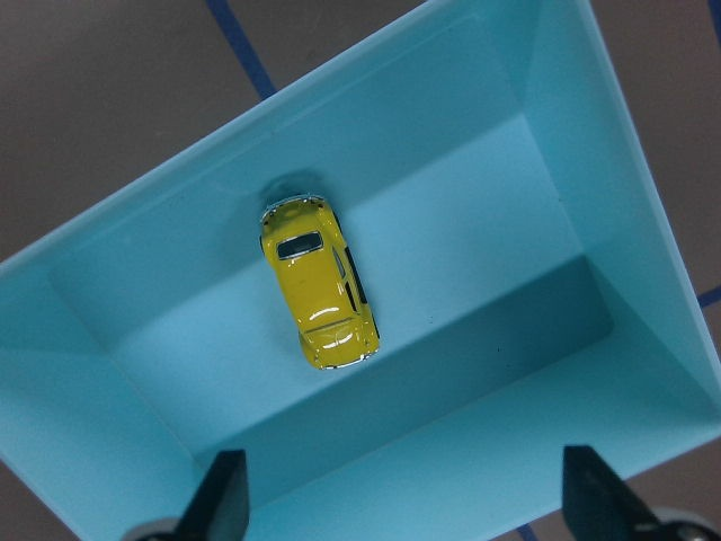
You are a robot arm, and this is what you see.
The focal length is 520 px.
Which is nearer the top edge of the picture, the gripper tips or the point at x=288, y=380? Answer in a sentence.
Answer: The point at x=288, y=380 is nearer the top of the picture than the gripper tips.
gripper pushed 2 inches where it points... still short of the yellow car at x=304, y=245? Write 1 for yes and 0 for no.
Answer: 1
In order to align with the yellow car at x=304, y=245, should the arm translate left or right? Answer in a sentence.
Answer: In this image, the yellow car at x=304, y=245 sits on the gripper's left.
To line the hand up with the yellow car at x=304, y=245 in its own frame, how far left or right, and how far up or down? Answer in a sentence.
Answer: To line the gripper up with the yellow car at x=304, y=245 in its own frame, it should move 1.7 inches left and 2.3 inches up.
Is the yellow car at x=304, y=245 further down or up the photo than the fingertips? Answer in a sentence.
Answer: In the photo, the yellow car at x=304, y=245 appears further up.
